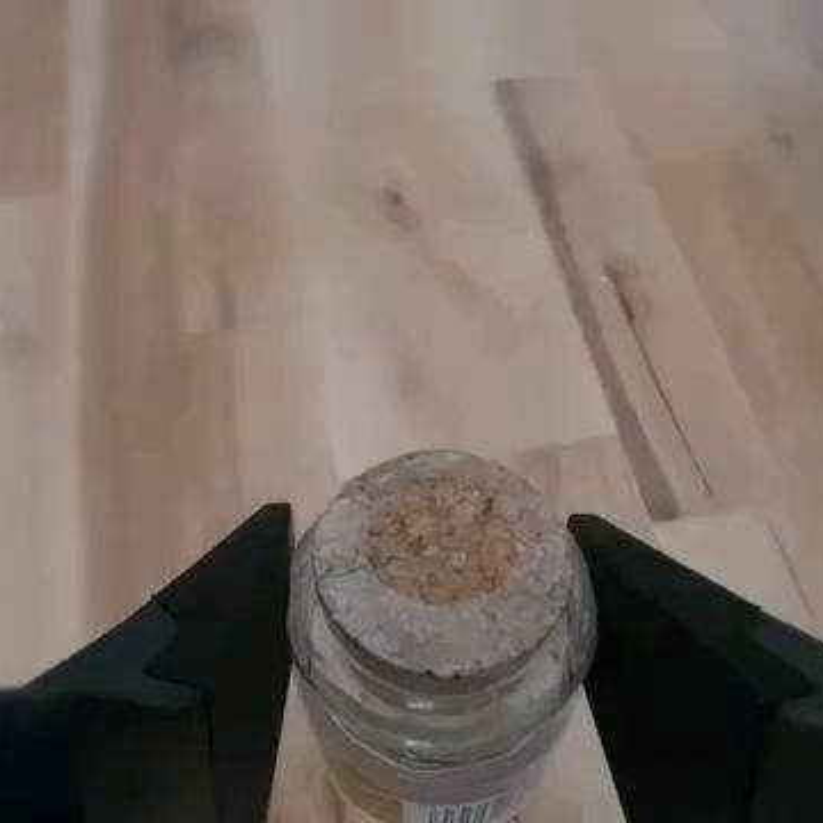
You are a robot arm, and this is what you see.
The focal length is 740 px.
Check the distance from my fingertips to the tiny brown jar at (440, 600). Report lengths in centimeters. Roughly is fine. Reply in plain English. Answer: The tiny brown jar at (440, 600) sits 3 centimeters from the gripper's fingertips.
